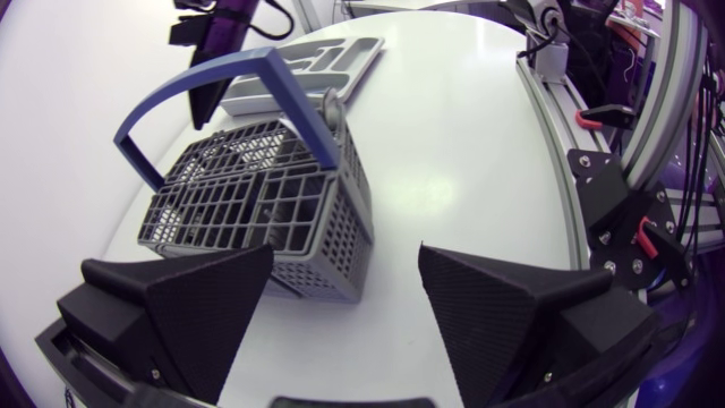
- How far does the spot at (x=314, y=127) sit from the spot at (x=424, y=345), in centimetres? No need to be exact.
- The distance from the spot at (x=424, y=345) to the spot at (x=314, y=127) is 20 cm.
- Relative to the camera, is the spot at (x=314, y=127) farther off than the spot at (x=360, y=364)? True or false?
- false
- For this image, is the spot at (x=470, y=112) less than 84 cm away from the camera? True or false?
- true
